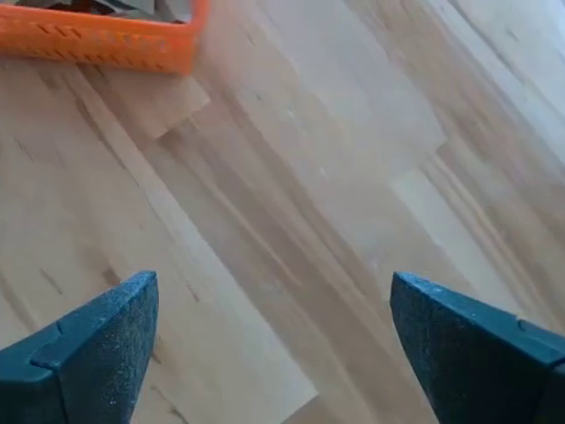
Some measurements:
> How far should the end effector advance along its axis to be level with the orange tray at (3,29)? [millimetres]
92 millimetres along the approach axis.
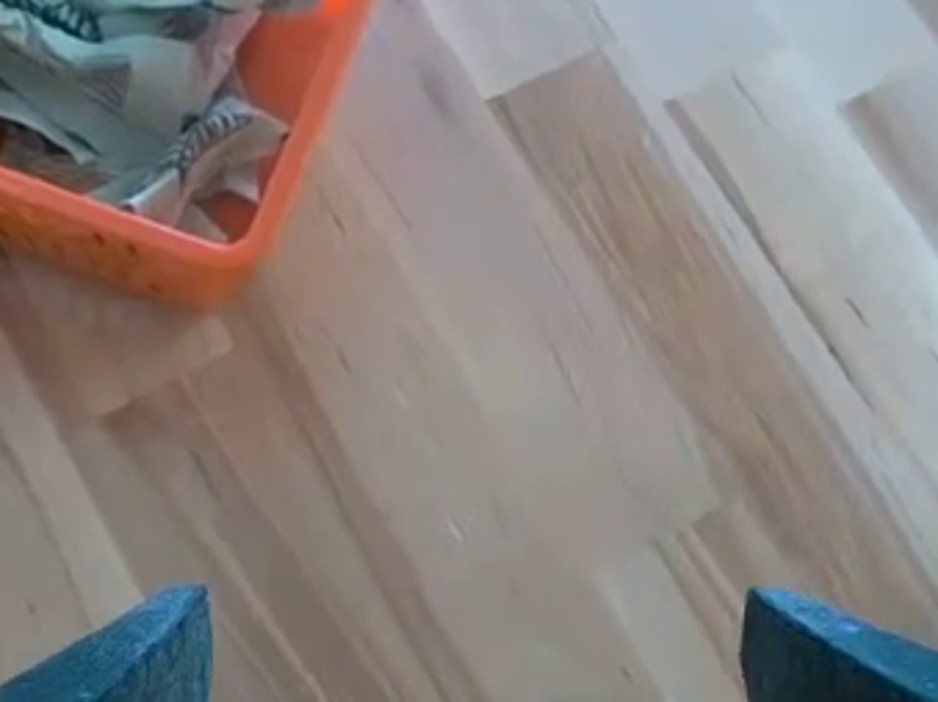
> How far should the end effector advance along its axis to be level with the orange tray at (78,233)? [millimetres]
80 millimetres along the approach axis.
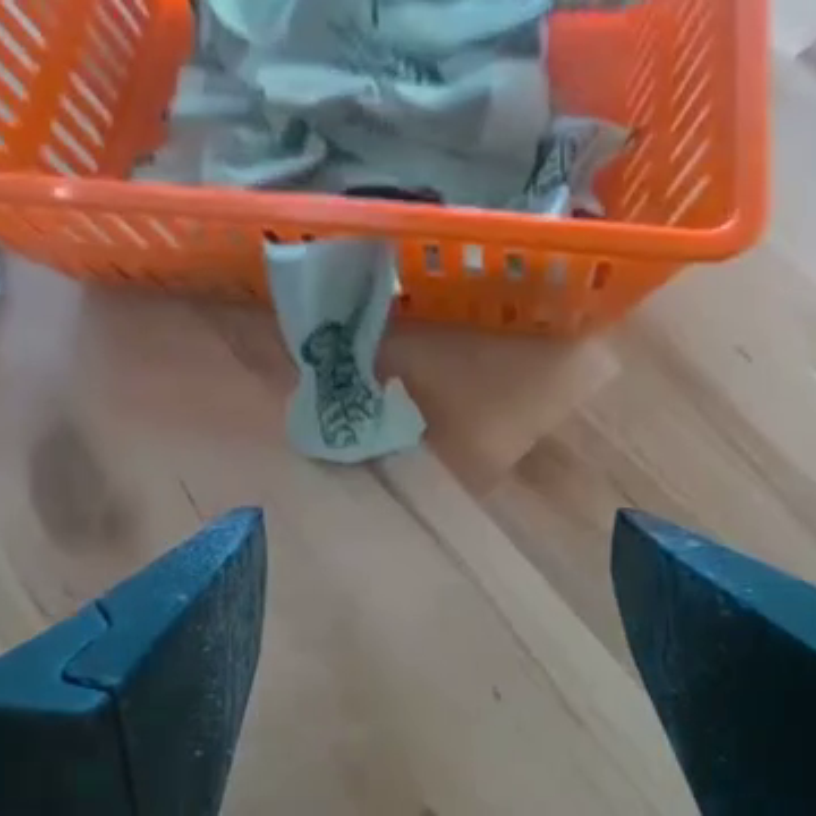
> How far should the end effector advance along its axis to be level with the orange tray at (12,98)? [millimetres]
85 millimetres along the approach axis.
